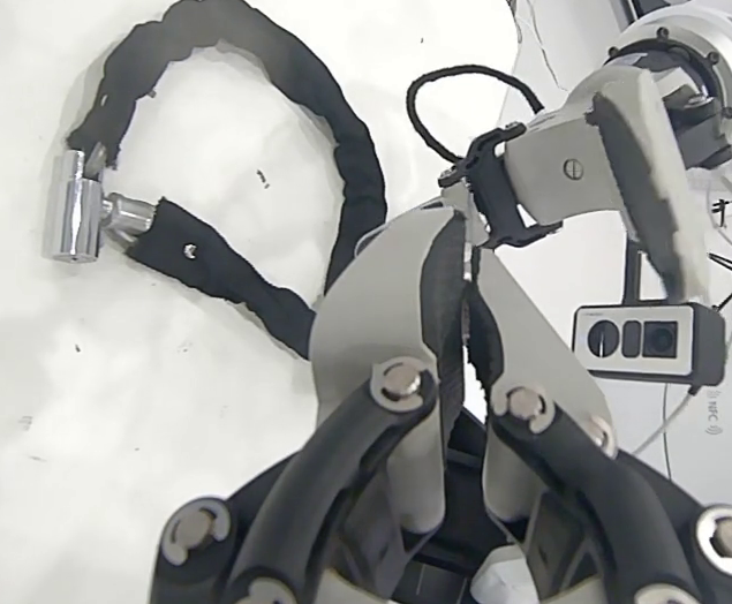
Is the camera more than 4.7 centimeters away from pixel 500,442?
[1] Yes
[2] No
1
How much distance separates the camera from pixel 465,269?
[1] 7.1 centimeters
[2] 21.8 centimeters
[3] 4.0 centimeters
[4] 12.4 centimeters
4
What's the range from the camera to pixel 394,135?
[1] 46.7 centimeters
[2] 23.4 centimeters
1
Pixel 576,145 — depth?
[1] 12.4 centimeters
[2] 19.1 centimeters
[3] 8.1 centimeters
2
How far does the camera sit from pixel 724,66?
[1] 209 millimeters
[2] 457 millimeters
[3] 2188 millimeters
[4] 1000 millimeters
1
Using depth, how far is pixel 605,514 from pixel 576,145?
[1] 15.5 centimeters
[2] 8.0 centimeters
1
